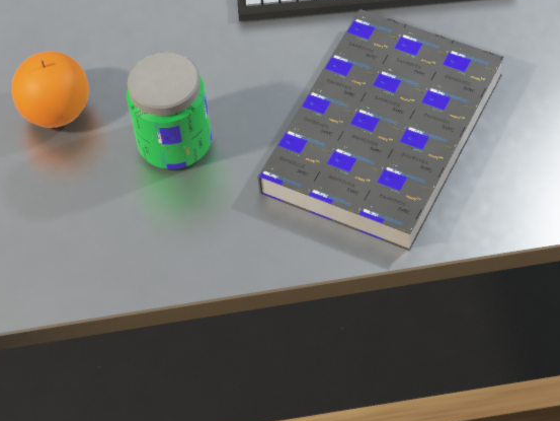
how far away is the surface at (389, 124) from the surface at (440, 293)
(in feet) about 3.1 feet
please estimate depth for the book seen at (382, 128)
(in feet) about 4.7 feet
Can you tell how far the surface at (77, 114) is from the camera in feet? about 4.8 feet
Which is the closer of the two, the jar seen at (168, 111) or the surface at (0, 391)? the jar seen at (168, 111)
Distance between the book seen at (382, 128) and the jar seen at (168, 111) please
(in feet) about 0.7 feet
